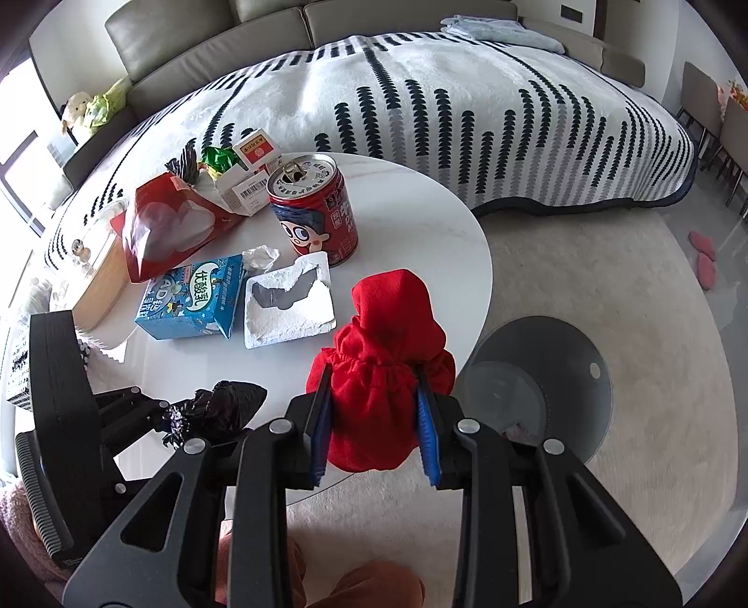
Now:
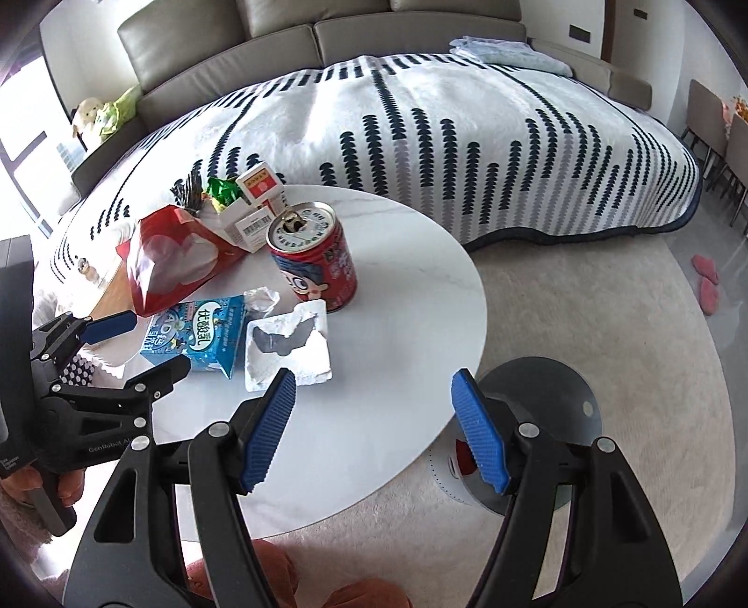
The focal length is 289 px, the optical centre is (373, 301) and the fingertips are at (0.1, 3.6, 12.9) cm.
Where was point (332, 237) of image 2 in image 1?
[333, 184]
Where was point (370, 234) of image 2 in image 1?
[369, 193]
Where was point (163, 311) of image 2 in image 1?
[159, 277]
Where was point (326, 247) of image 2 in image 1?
[328, 193]
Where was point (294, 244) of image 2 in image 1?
[295, 192]
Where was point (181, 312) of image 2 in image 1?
[177, 276]
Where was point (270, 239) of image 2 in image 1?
[271, 190]
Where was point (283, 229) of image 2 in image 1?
[283, 180]
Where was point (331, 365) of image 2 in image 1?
[335, 314]
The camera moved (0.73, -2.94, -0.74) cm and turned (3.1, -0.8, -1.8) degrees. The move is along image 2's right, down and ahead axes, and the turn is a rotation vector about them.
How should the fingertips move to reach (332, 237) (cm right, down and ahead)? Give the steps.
Match in image 1: (333, 184)
Lens distortion: too large to triangulate
Depth ≈ 21.6 cm
Right of the camera = (x - centre x) * depth / focal length = (332 - 373) * 21.6 / 289 = -3.1 cm
Down from the camera = (y - centre y) * depth / focal length = (237 - 301) * 21.6 / 289 = -4.8 cm
Offset = (right, down, depth) - fingertips = (-3.1, -4.8, 21.6) - (0.1, 3.6, 12.9) = (-3.2, -8.4, 8.7) cm
Between the fingers? no
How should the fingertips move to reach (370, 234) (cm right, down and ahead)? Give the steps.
Match in image 1: (369, 193)
Lens distortion: too large to triangulate
Depth ≈ 33.0 cm
Right of the camera = (x - centre x) * depth / focal length = (370 - 373) * 33.0 / 289 = -0.3 cm
Down from the camera = (y - centre y) * depth / focal length = (234 - 301) * 33.0 / 289 = -7.7 cm
Offset = (right, down, depth) - fingertips = (-0.3, -7.7, 33.0) - (0.1, 3.6, 12.9) = (-0.4, -11.3, 20.1) cm
Between the fingers? no
